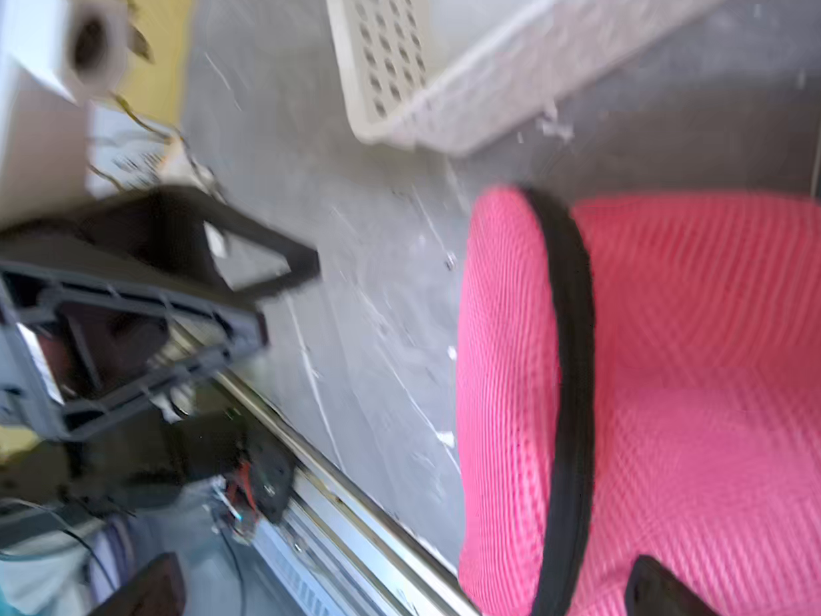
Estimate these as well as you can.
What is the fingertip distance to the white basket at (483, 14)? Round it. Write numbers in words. Twelve inches.
